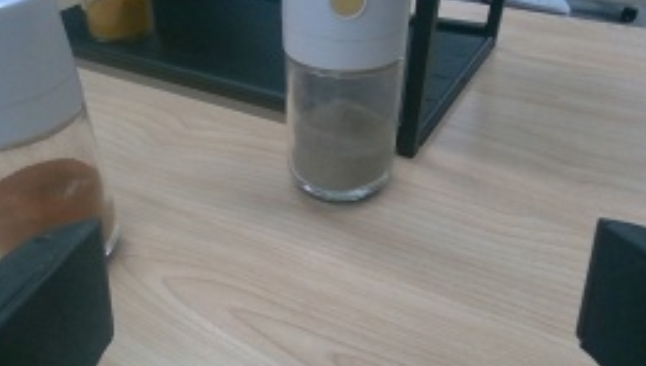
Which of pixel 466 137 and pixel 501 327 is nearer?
pixel 501 327

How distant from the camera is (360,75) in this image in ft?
0.838

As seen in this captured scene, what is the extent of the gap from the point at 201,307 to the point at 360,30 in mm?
144

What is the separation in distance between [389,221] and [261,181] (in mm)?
82

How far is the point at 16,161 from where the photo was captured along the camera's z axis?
19.8cm

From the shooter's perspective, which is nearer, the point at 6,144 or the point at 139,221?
the point at 6,144

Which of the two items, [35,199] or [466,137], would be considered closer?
[35,199]

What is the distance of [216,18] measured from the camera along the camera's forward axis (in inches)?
20.57

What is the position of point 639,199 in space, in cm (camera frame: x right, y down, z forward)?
(18.2, 1.0, 31.8)

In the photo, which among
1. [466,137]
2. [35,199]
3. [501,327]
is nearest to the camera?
[35,199]

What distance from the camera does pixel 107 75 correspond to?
442 mm

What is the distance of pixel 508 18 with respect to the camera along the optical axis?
0.554 meters

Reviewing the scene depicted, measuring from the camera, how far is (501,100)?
1.360ft

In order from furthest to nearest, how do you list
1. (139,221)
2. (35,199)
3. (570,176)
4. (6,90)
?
(570,176) > (139,221) > (35,199) > (6,90)

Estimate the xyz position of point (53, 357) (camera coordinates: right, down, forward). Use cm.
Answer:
(-3.8, 2.5, 7.3)

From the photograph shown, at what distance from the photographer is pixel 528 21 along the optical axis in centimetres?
55.0

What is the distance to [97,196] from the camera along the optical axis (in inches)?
9.07

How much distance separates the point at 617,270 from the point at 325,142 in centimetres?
19.9

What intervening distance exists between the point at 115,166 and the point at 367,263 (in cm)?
17.4

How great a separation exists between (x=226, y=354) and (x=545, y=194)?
0.207 metres

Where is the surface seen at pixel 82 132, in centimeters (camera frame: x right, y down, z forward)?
(-9.7, -2.0, 21.2)

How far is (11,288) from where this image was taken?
0.223 feet

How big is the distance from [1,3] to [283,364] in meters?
0.168
